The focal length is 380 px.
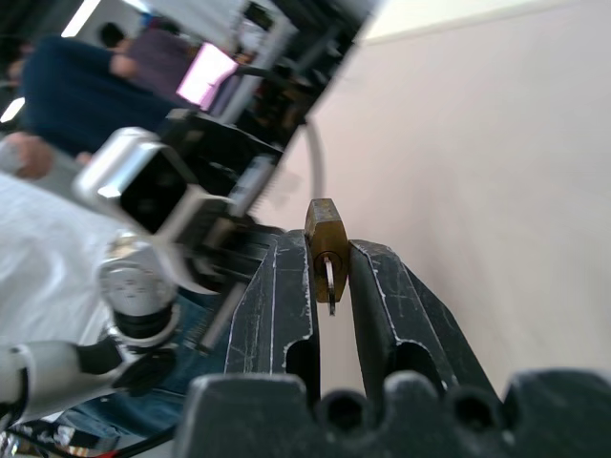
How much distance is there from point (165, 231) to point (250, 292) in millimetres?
127

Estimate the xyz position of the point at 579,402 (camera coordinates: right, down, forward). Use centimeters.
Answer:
(4.0, 2.5, 5.4)

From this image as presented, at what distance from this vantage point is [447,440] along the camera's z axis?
0.05 metres

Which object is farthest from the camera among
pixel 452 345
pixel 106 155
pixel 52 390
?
pixel 52 390

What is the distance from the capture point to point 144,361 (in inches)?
14.00

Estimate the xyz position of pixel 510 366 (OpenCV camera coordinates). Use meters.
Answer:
(0.099, 0.066, 0.178)

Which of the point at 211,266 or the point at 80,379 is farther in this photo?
the point at 80,379

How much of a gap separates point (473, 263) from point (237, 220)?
14.0 cm

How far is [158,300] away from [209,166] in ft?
0.55

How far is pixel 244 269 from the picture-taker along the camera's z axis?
0.622 feet

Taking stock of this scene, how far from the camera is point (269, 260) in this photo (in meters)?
0.08

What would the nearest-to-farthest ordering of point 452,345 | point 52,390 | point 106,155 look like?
point 452,345 → point 106,155 → point 52,390

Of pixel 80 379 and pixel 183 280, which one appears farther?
pixel 80 379

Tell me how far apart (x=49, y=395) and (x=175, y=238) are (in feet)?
0.76

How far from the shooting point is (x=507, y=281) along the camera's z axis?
201mm

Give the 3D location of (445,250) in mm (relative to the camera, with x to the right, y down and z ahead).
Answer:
(93, 15, 244)

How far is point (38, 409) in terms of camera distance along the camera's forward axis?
30.3 centimetres

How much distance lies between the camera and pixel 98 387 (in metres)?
0.34

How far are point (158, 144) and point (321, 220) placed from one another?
0.12 m

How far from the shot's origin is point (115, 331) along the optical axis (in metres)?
0.34

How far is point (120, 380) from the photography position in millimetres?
348

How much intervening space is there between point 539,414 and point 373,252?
4.2 cm
